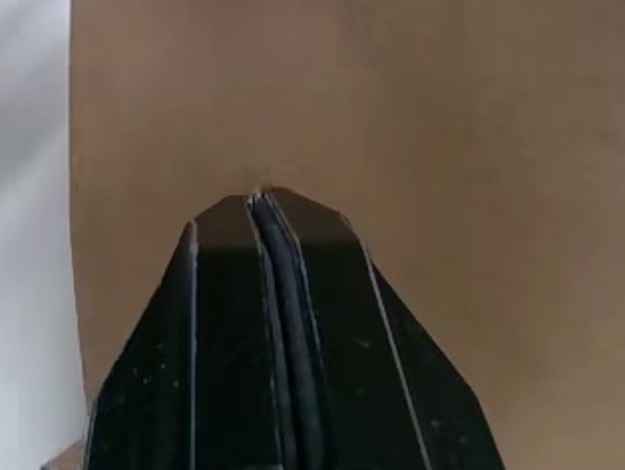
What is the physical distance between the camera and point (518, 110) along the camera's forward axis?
0.310 ft

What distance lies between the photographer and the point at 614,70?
90 millimetres

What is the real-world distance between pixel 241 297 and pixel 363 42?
4.1cm

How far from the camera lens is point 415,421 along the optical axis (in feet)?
0.210

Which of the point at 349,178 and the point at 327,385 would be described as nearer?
the point at 327,385

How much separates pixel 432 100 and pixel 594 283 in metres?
0.029

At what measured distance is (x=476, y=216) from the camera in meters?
0.100

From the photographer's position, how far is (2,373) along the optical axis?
166 mm

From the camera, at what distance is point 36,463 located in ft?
0.497

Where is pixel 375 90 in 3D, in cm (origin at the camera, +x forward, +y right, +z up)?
(9.8, 0.8, 1.8)

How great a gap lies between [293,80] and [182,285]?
0.124ft

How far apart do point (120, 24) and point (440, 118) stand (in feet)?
0.141

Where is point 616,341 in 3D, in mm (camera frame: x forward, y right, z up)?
(104, 37, -13)

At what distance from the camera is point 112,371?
0.217ft

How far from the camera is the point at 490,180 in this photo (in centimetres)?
9.9

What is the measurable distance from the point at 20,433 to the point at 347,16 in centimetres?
11.0

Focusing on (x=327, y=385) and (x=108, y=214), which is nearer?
(x=327, y=385)

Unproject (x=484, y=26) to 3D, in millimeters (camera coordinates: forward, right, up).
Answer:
(91, 20, 24)

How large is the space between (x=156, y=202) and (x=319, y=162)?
24 millimetres

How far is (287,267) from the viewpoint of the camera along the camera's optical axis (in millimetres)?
74

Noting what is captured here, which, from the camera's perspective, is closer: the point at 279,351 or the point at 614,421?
the point at 279,351
